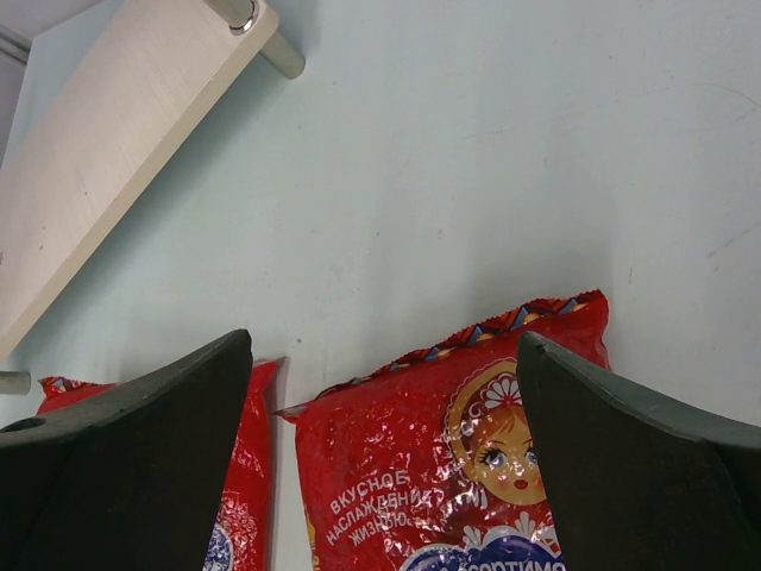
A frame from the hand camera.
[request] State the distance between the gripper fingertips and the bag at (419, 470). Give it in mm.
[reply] 122 millimetres.
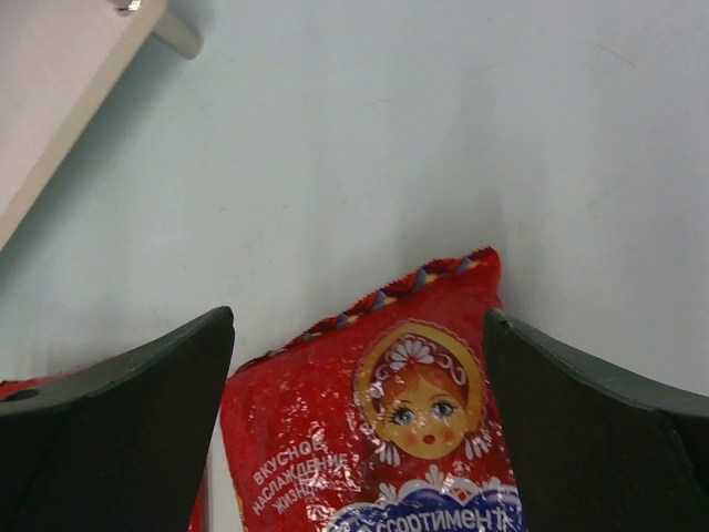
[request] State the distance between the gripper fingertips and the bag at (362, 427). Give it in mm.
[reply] 105 millimetres.
